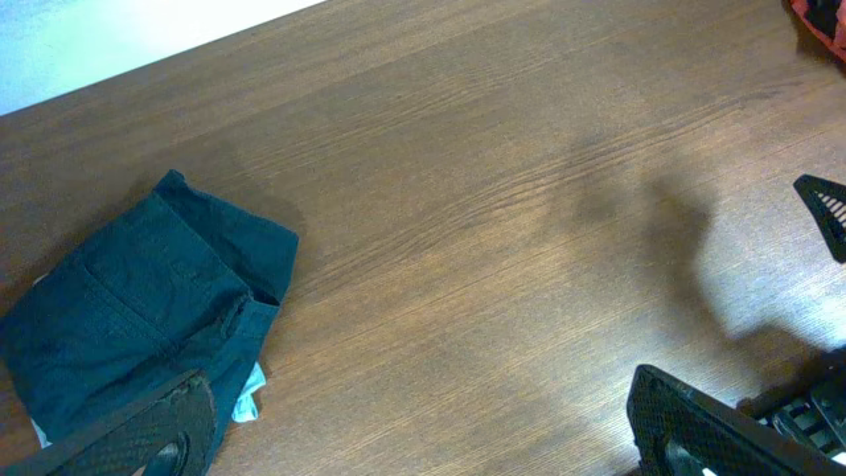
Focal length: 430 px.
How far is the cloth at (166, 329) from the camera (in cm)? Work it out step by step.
True size ≈ 22.4 cm
Opposite edges: (45, 277), (252, 366)
Apparent size = √((252 - 45)² + (366 - 277)²) = 225 px
Distance from the camera = focal length · true size / apparent size = 430 · 22.4 / 225 = 42.8 cm
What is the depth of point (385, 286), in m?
0.51
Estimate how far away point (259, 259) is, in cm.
48.6
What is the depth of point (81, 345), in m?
0.42
